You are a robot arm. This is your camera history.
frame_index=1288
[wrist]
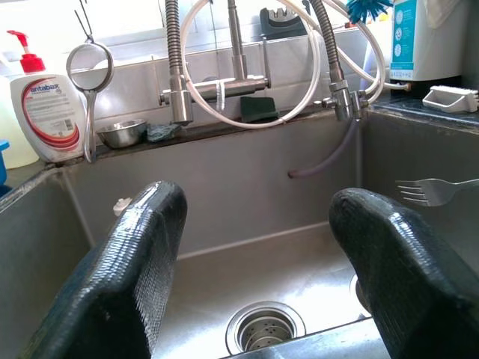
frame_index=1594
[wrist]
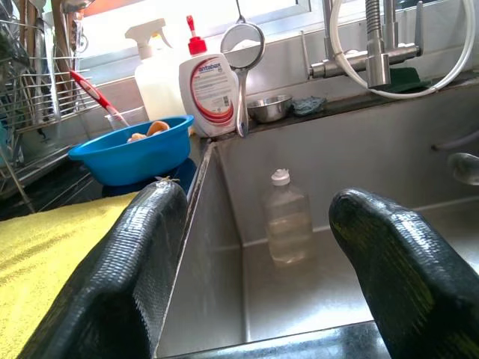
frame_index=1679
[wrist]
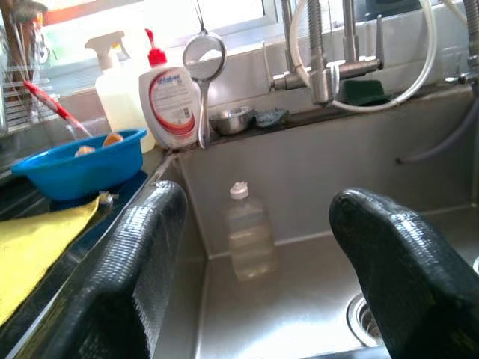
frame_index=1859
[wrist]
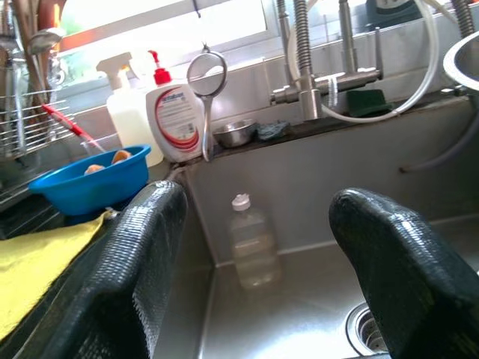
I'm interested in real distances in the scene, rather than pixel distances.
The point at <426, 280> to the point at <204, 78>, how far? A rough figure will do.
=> Approximately 52 centimeters.
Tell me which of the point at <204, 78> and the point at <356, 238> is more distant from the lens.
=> The point at <204, 78>.
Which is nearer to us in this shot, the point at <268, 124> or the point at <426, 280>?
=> The point at <426, 280>.
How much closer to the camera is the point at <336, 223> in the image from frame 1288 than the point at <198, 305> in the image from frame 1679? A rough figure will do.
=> 35 centimeters.
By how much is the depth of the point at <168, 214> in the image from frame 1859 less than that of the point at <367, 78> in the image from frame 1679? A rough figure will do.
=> 45 centimeters.
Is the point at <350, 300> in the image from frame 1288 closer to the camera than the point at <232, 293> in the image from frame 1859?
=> Yes.
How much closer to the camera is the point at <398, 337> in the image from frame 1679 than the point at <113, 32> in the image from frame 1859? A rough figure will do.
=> 48 centimeters.
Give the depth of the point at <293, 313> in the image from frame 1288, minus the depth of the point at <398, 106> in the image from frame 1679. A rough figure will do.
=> -7 centimeters.
